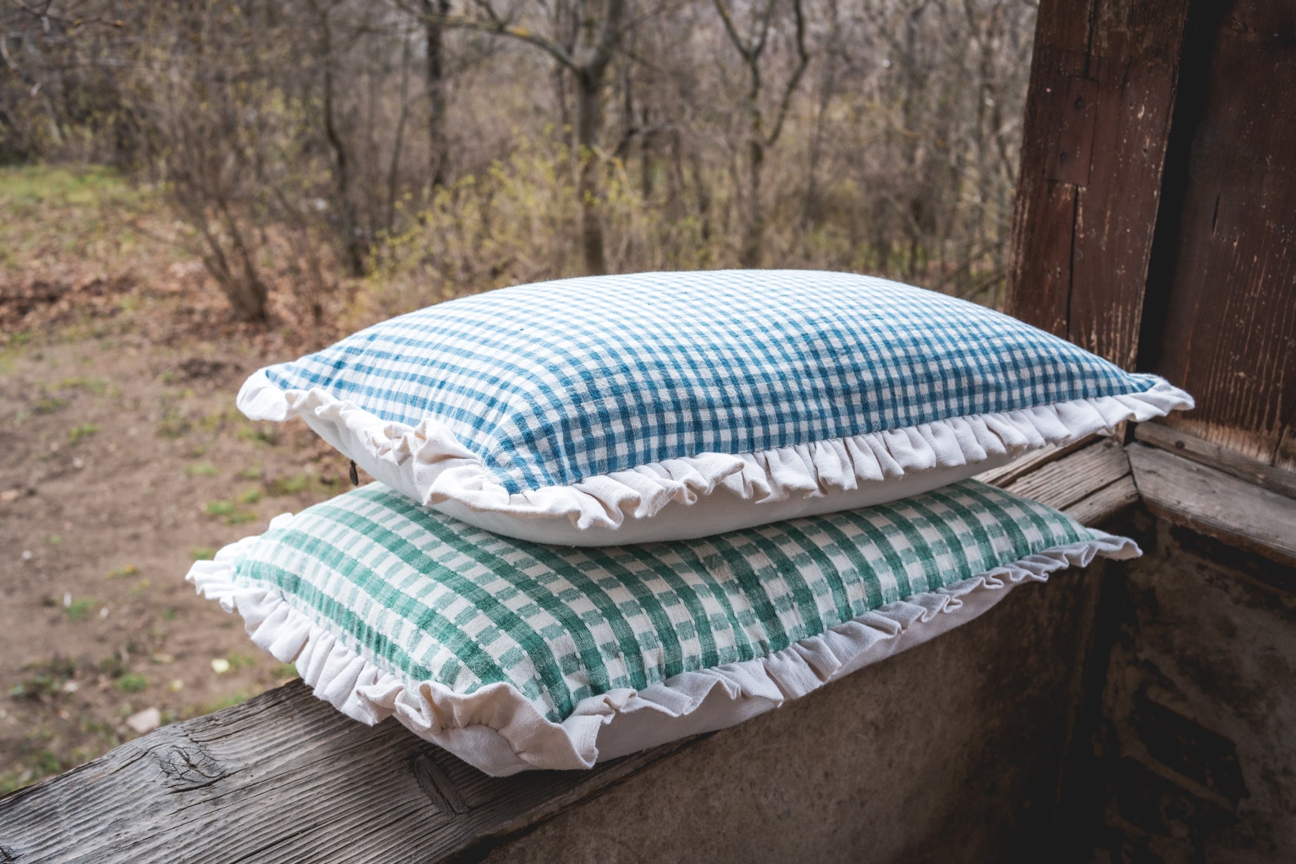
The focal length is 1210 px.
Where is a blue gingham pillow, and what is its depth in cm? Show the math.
Location: (692, 400)
Opposite edges: (245, 407), (1184, 394)
Size in pixels = √((1184 - 245)² + (407 - 394)²) = 939 px
True size ≈ 56.0 cm
Depth = focal length × true size / size in pixels = 1210 × 56.0 / 939 = 72.2 cm
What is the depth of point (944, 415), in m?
0.785
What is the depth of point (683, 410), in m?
0.673
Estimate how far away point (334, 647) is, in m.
0.675
